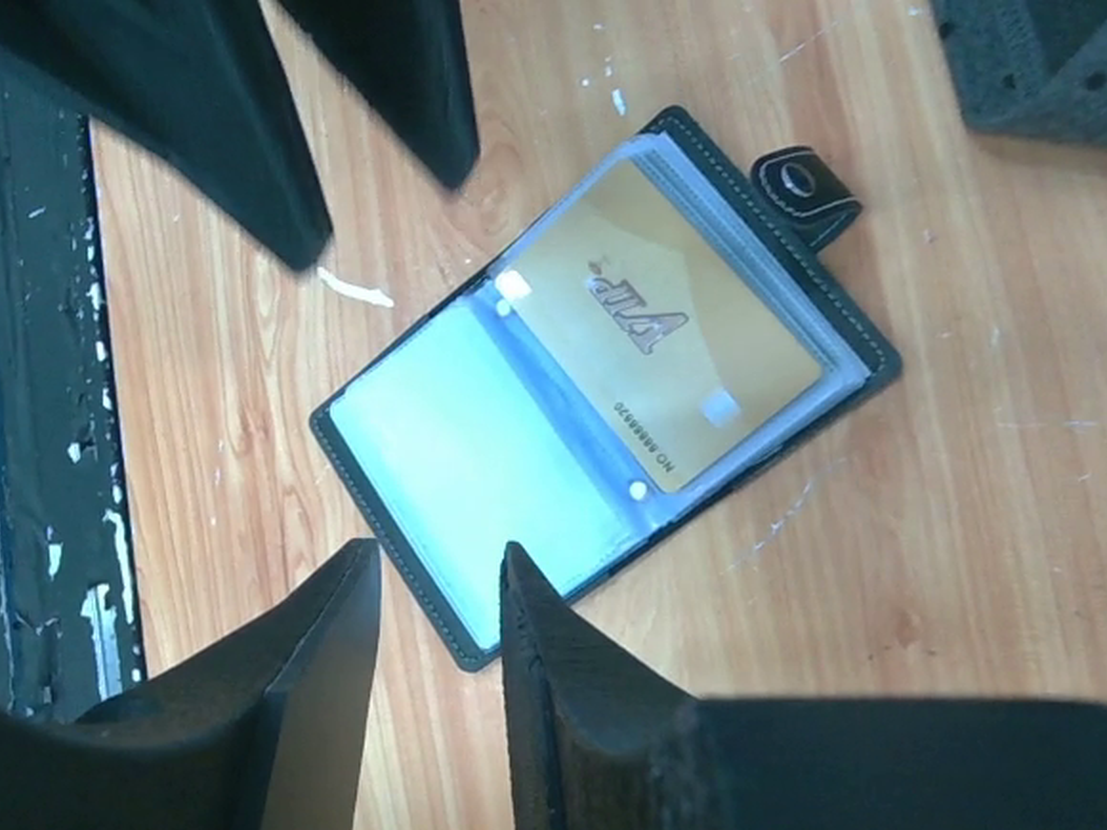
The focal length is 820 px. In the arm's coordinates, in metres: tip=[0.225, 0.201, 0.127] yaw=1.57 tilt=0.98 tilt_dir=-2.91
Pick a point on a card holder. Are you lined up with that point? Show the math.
Card holder: pixel (493, 449)
Where the gripper would land, going straight down: (561, 542)
Error right in the picture: about -0.020 m
Error up in the picture: about 0.028 m
Picture right, in the arm's axes = (cos(yaw), sin(yaw)) = (cos(1.57), sin(1.57)) = (0.001, 1.000)
Picture up, in the arm's axes = (-sin(yaw), cos(yaw)) = (-1.000, 0.001)
Move = error right * picture right + error up * picture up = -0.020 * (0.001, 1.000) + 0.028 * (-1.000, 0.001) = (-0.028, -0.020) m
Goal = tip + move = (0.225, 0.201) + (-0.028, -0.020) = (0.197, 0.181) m
Length of the move = sqrt((-0.028)^2 + (-0.020)^2) = 0.034 m
Lined up (within 0.02 m)? 0.034 >= 0.02, so no
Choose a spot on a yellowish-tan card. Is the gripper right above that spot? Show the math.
Yellowish-tan card: pixel (678, 352)
Where the gripper would land, going straight down: (561, 542)
Error right in the picture: about 0.036 m
Error up in the picture: about 0.054 m
Picture right, in the arm's axes = (cos(yaw), sin(yaw)) = (cos(1.57), sin(1.57)) = (0.001, 1.000)
Picture up, in the arm's axes = (-sin(yaw), cos(yaw)) = (-1.000, 0.001)
Move = error right * picture right + error up * picture up = 0.036 * (0.001, 1.000) + 0.054 * (-1.000, 0.001) = (-0.054, 0.036) m
Goal = tip + move = (0.225, 0.201) + (-0.054, 0.036) = (0.171, 0.237) m
Length of the move = sqrt((-0.054)^2 + 0.036^2) = 0.065 m
Lined up (within 0.02 m)? 0.065 >= 0.02, so no
